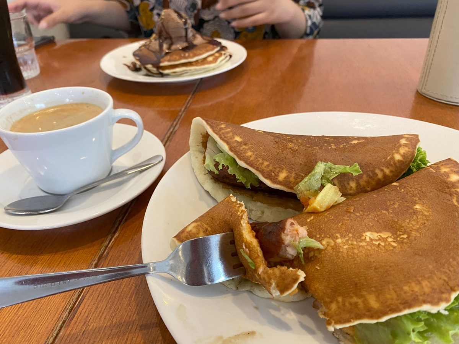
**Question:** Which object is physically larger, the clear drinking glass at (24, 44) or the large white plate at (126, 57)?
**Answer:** large white plate

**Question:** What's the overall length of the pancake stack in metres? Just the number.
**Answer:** 0.125

